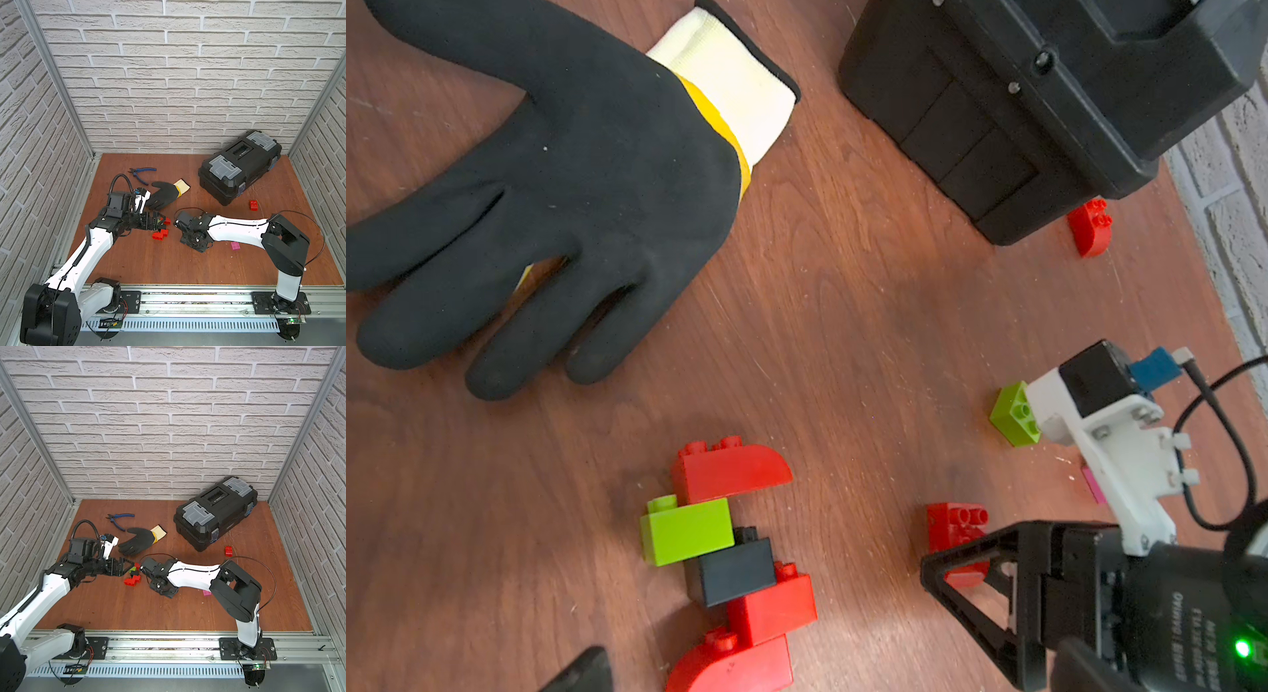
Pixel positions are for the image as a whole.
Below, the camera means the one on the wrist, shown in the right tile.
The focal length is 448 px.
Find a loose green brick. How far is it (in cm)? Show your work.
Position in the image: (1014, 416)
Edges: (1004, 388), (1021, 446)
Size in the image = √((1021 - 1004)² + (446 - 388)²) = 60 px
True size ≈ 4.2 cm
Depth = focal length · true size / size in the image = 448 · 4.2 / 60 = 31.4 cm
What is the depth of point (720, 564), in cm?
18.3
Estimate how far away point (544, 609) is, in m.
0.177
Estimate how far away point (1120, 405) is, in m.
0.202
